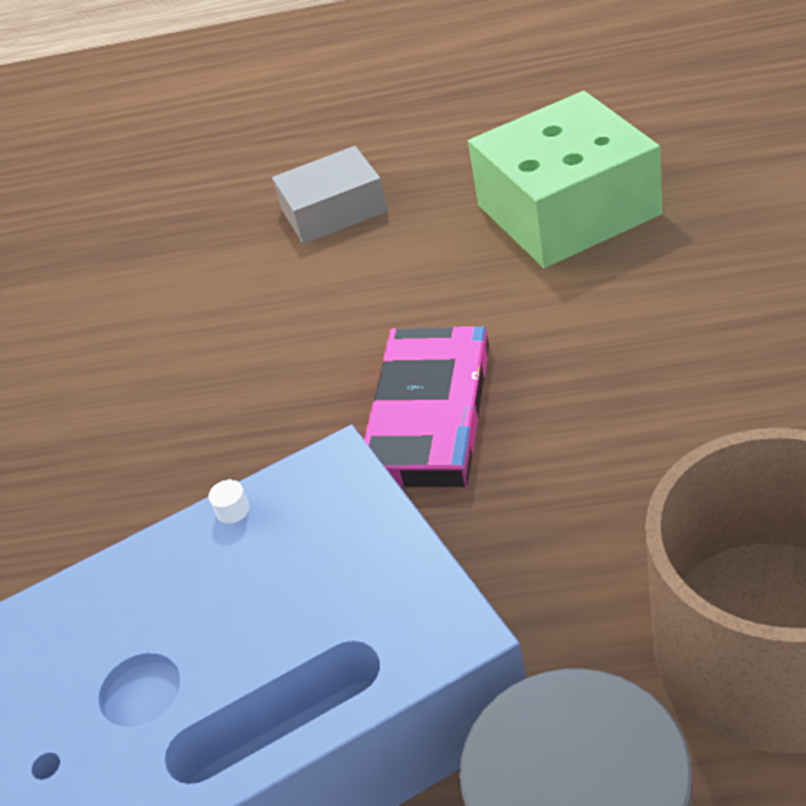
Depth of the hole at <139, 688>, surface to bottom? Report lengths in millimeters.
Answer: About 5 millimetres
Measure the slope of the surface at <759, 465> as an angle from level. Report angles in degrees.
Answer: About 90°
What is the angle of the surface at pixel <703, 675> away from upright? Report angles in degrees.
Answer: About 0°
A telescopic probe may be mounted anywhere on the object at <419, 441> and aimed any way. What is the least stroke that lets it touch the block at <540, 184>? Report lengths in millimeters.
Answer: About 54 millimetres
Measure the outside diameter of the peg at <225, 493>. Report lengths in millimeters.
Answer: About 11 millimetres
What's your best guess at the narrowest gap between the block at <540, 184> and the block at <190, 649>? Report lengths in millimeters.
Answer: About 146 millimetres
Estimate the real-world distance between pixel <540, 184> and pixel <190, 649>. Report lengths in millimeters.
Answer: About 255 millimetres
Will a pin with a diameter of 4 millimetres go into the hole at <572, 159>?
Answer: Yes
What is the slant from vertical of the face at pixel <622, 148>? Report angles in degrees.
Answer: About 90°
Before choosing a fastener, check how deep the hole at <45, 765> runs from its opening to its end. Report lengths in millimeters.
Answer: About 9 millimetres
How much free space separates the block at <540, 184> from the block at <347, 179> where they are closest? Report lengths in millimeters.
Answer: About 44 millimetres
